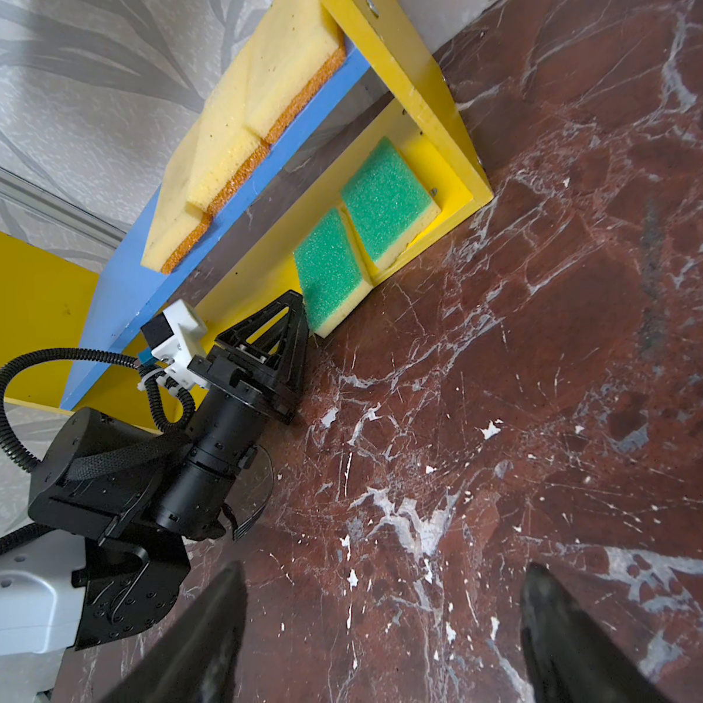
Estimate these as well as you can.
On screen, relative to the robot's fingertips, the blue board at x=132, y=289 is higher.
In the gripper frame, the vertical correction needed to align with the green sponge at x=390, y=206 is 0.041 metres up.
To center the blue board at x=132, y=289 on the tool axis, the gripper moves 0.244 metres left and 0.038 metres down.
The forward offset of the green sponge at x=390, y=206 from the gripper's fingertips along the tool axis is 0.296 metres.
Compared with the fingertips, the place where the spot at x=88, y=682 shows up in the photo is lower.
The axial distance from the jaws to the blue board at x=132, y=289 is 0.328 metres.
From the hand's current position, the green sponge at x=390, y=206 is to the right.
